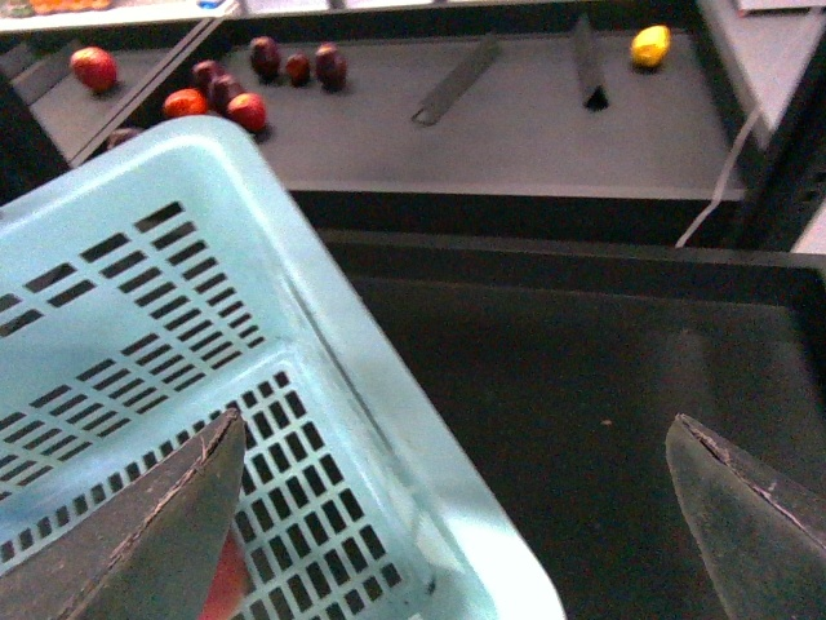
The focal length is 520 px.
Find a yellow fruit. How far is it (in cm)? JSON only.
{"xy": [652, 44], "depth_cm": 102.2}
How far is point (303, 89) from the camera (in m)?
1.16
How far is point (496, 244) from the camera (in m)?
0.69
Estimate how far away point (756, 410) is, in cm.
57.1
